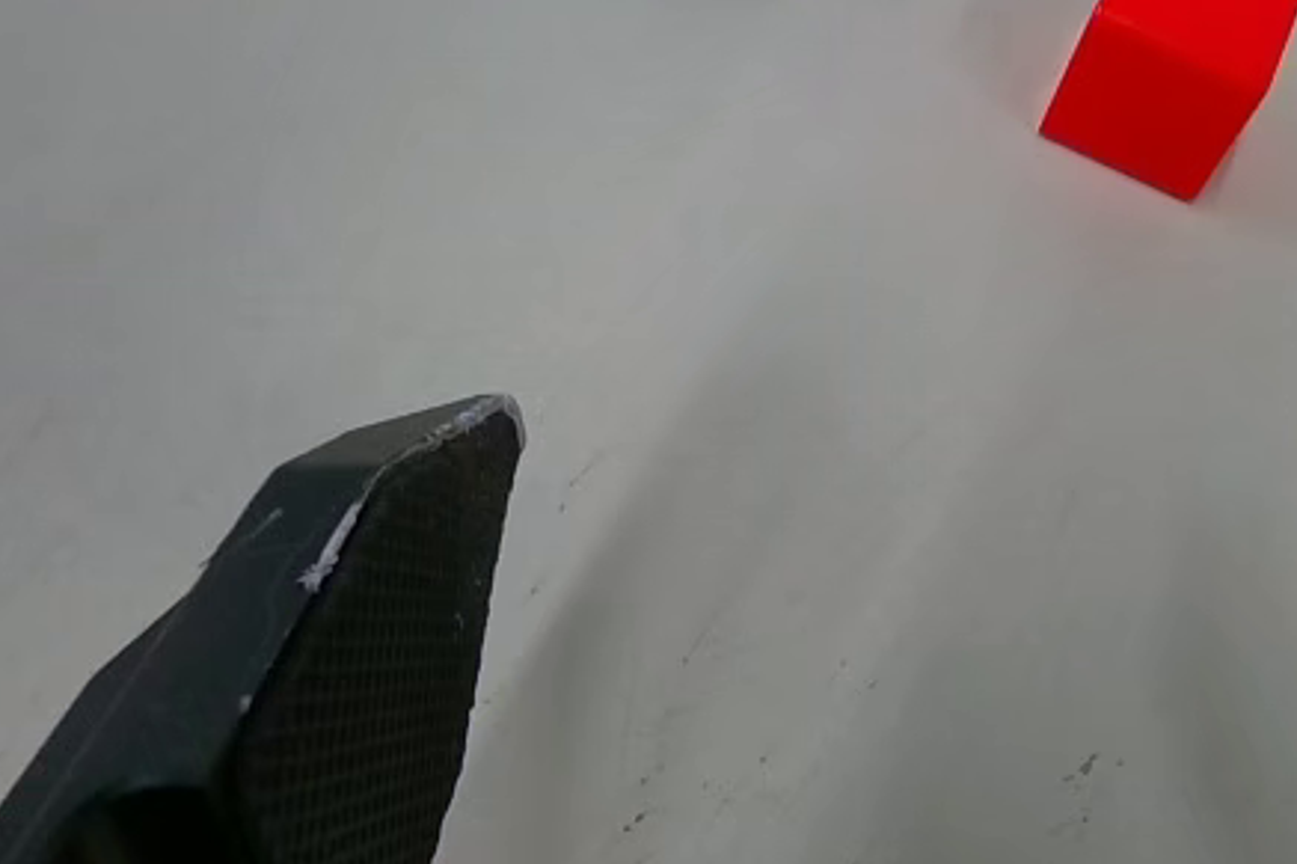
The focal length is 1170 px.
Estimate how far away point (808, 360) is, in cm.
17.4
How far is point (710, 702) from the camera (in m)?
0.144
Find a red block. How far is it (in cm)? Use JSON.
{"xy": [1170, 54], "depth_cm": 18.3}
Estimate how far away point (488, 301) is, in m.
0.172
